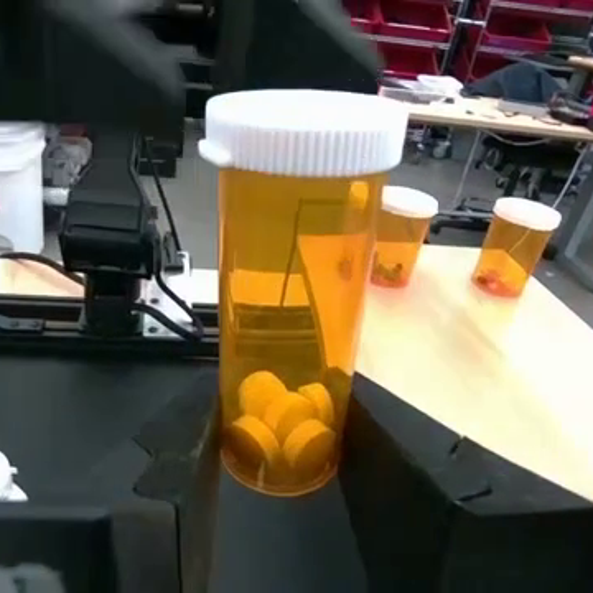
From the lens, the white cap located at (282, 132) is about 6.3 cm away.
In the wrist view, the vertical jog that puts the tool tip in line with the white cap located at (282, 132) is 5.2 cm up.
